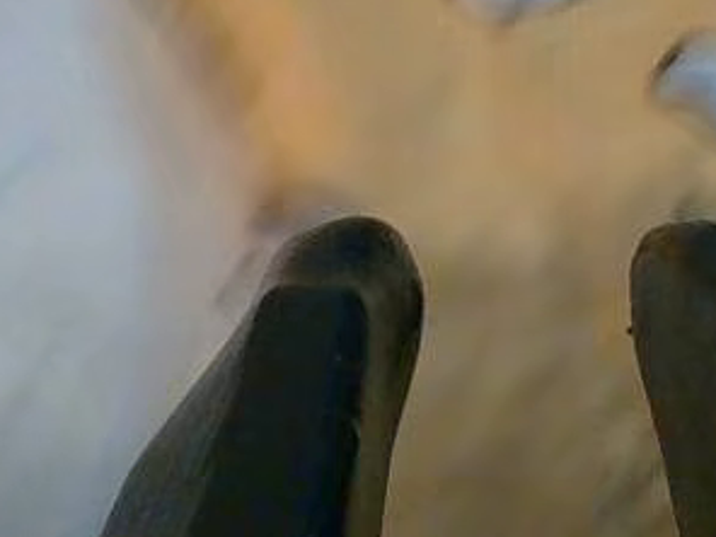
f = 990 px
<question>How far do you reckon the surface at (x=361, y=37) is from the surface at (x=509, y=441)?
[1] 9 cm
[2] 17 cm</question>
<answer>[2]</answer>
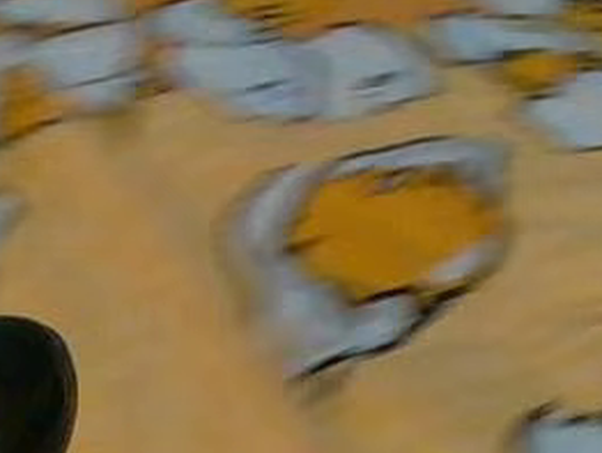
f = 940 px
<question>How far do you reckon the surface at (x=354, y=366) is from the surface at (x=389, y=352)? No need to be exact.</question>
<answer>2 cm</answer>
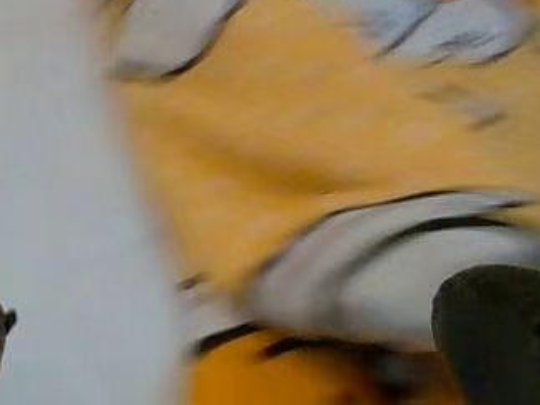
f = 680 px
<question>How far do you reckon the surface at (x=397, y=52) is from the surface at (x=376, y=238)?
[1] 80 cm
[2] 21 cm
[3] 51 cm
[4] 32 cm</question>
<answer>[4]</answer>
